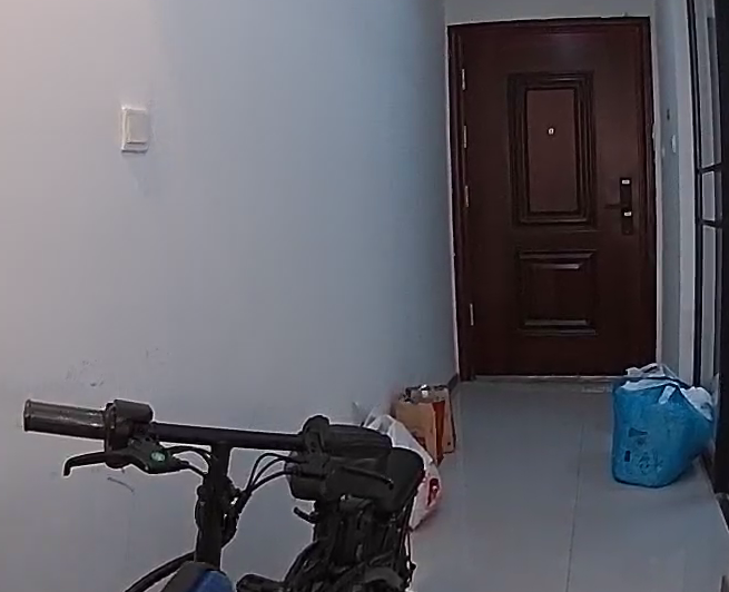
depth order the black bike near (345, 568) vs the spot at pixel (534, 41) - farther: spot at pixel (534, 41)
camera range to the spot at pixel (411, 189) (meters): 3.27
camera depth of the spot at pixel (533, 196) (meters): 3.93
